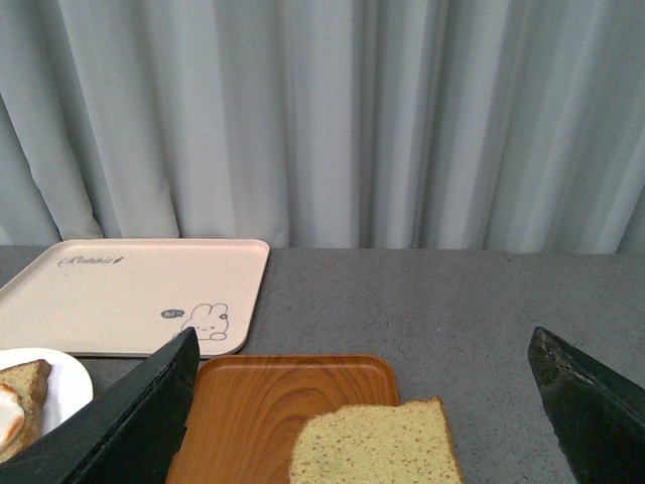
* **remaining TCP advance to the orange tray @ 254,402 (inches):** 8
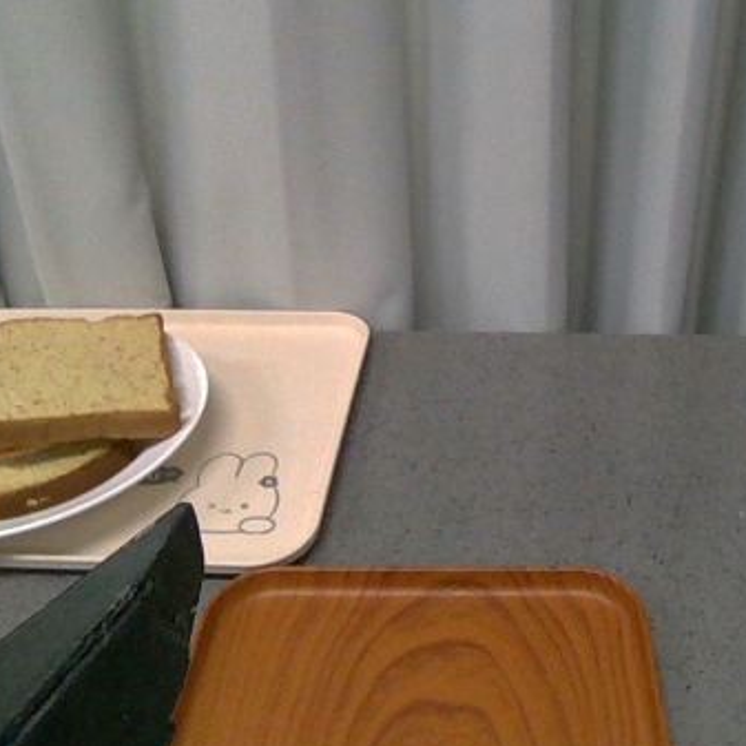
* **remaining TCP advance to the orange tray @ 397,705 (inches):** 7
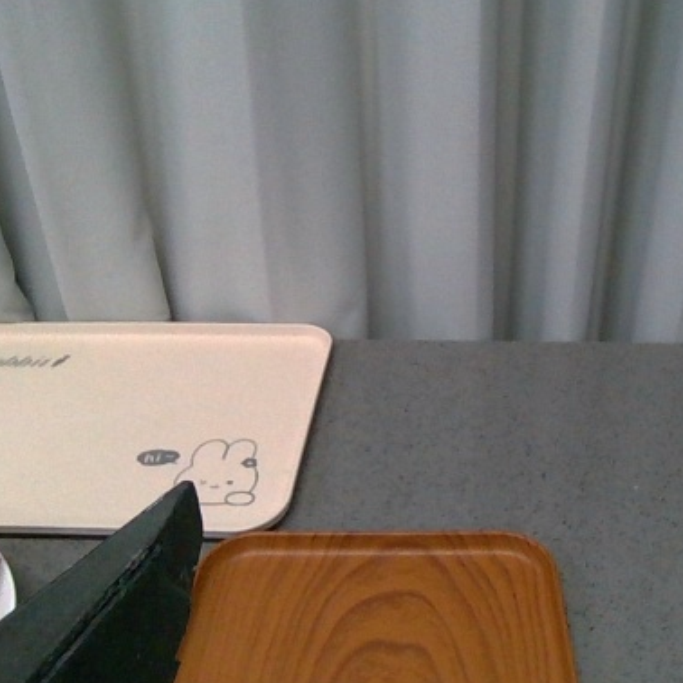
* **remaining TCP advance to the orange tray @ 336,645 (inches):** 7
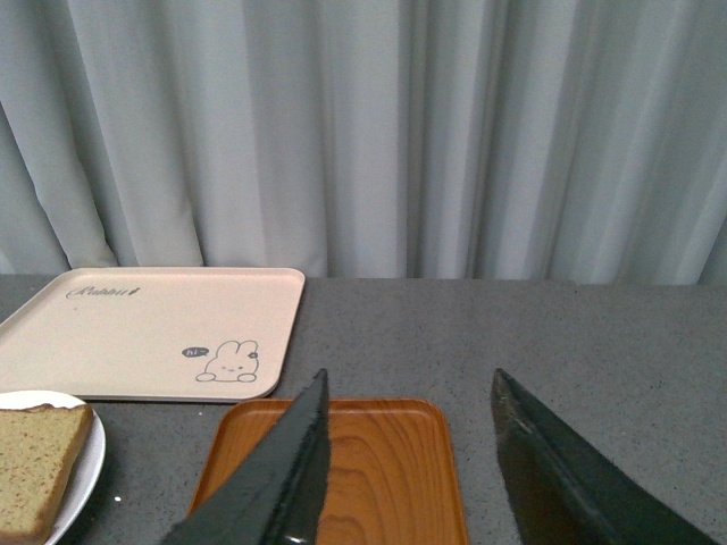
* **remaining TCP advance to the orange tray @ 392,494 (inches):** 6
